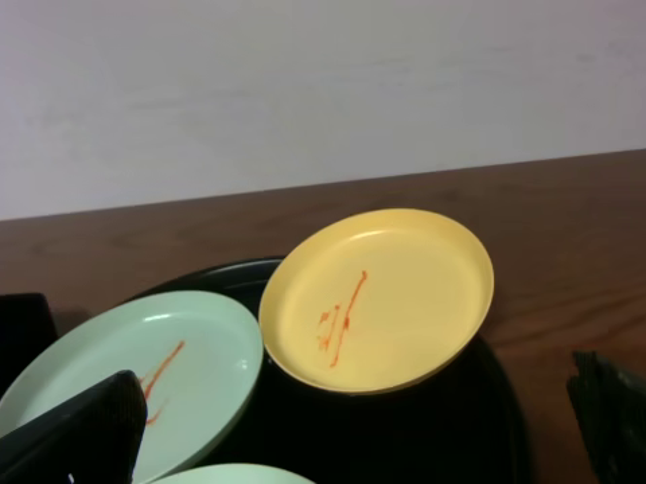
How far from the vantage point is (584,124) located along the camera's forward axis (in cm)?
55.6

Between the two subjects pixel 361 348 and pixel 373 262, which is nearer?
pixel 361 348

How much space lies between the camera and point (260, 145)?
0.587 m

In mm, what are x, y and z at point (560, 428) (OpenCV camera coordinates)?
(143, 112, 254)

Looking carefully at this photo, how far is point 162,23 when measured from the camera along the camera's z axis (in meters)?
0.517

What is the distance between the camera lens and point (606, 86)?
20.90 inches

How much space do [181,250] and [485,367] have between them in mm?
367

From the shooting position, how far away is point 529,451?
226 millimetres

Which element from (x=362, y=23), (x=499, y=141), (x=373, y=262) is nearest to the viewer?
(x=373, y=262)

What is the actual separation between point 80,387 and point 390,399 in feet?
0.772

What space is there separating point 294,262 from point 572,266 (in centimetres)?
25.1

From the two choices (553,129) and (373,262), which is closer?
(373,262)

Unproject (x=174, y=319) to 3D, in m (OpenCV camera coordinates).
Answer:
(-0.130, 0.068, 0.389)

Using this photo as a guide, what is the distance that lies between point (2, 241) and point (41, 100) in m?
0.200

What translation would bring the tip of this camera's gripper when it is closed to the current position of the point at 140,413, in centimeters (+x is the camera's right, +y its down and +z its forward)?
(-4.5, 0.3, 0.3)

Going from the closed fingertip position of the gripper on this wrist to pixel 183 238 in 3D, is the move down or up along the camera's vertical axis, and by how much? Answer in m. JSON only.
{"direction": "up", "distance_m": 0.039}

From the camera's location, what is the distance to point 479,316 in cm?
28.6

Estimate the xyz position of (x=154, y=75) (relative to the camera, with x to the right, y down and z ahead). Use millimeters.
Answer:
(-209, -206, 550)

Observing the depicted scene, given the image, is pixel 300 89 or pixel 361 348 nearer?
pixel 361 348

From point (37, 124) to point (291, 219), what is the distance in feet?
1.206

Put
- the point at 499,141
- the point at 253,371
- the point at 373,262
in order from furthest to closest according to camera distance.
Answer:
1. the point at 499,141
2. the point at 373,262
3. the point at 253,371

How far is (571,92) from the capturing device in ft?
1.758

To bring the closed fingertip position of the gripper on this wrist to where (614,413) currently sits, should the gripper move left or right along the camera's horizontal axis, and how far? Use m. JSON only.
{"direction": "right", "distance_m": 0.050}

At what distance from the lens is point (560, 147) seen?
1.882 ft

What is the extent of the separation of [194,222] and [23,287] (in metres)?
0.197

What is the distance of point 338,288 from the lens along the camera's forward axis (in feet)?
1.199

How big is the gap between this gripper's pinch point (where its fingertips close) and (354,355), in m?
0.225
